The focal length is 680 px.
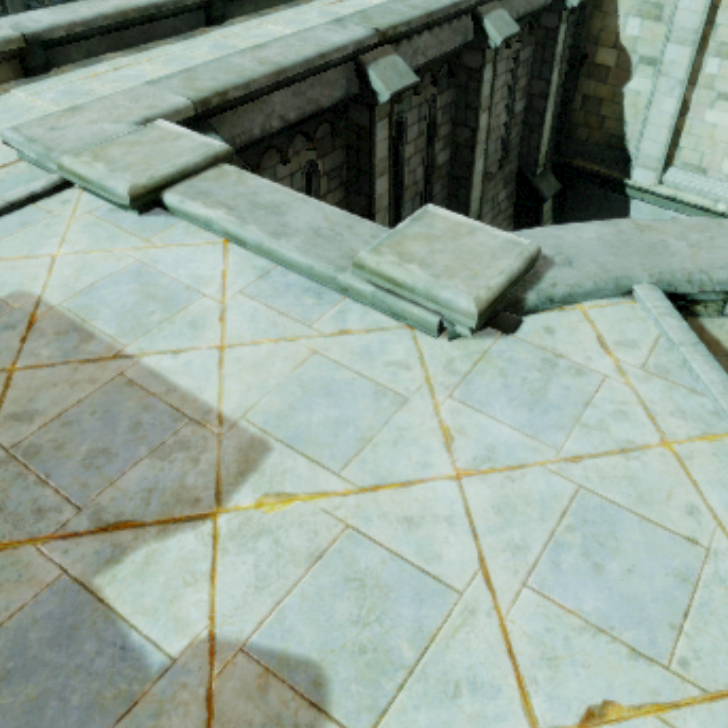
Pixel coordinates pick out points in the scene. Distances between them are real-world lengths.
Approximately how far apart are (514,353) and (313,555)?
182cm

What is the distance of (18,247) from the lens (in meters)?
5.31

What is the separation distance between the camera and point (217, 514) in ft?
11.8

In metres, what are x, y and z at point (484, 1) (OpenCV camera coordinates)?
(2.06, -6.18, 10.63)

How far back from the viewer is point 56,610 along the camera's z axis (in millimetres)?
3272

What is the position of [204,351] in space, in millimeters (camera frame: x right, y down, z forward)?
(-994, -115, 4443)

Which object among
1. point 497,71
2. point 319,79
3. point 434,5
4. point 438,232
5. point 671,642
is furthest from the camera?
point 497,71

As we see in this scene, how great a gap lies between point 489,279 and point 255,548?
2.11 m

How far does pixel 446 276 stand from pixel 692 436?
1.73 m

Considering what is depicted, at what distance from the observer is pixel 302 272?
16.4ft

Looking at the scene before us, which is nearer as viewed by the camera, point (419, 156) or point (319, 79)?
point (319, 79)

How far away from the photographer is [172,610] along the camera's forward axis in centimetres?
325

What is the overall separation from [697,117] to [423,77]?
26.7 feet

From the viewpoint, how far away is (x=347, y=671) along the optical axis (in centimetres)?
304

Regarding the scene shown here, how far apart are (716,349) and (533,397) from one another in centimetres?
232

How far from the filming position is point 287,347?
446cm

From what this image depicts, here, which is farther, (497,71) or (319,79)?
(497,71)

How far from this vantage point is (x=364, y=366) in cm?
432

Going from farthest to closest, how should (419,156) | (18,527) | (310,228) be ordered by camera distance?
(419,156), (310,228), (18,527)

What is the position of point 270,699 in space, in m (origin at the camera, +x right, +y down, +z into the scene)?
(-0.35, 1.29, 2.98)

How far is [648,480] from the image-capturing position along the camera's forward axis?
366 centimetres

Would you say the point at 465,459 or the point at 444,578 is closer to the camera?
the point at 444,578

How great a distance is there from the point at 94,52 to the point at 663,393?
351 inches
